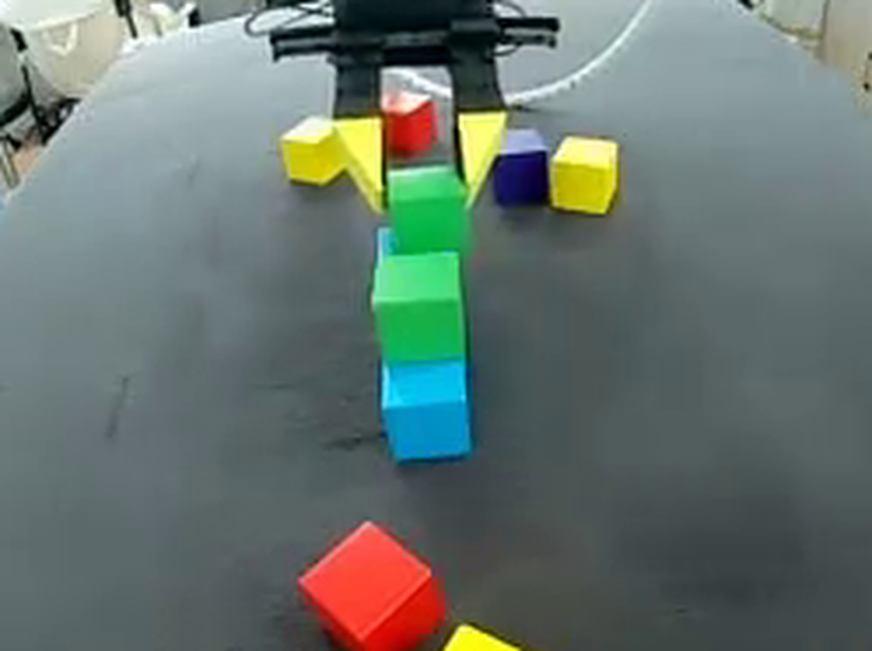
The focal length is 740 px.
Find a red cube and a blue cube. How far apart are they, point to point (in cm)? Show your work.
Red cube: at (372, 593), depth ~ 21.5 cm
Blue cube: at (421, 393), depth ~ 26.5 cm
Gap across the image ~ 6.2 cm
Depth gap = 26.5 - 21.5 = 5.0 cm
Straight-line distance = sqrt(gap across the image**2 + depth gap**2) = sqrt(6.2**2 + 5.0**2) = 8.0 cm
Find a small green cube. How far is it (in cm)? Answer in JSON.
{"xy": [428, 201], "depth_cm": 27.4}
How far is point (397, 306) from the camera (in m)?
0.26
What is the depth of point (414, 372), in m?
0.27
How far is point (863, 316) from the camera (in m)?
0.33
